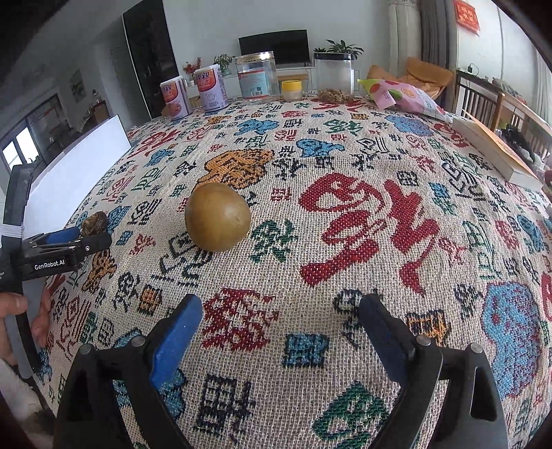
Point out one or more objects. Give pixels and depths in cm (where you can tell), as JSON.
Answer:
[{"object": "brown fruit", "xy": [217, 217], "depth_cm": 13.1}, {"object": "dark fruit", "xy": [95, 223]}]

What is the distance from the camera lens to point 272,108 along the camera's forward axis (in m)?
0.384

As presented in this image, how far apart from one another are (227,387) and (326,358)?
0.187 ft

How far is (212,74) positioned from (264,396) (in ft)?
1.809

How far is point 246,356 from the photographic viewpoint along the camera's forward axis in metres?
0.105

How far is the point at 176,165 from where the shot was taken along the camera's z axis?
0.266m

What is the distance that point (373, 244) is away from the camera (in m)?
0.143

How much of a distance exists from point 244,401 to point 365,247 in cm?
12.6

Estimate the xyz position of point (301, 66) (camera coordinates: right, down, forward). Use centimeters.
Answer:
(27.8, -216.7, 204.2)

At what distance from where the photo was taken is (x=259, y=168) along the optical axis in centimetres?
21.5

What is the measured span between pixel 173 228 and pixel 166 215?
0.027m

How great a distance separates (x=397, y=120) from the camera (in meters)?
0.303

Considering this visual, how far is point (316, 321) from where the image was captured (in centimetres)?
11.4

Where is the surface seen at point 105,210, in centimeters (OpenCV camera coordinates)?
(-25.2, -4.0, 22.9)

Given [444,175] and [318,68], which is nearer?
[444,175]

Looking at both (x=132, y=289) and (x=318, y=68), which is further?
(x=318, y=68)

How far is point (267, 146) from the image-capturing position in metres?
0.254

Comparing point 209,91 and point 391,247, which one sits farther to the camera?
point 209,91
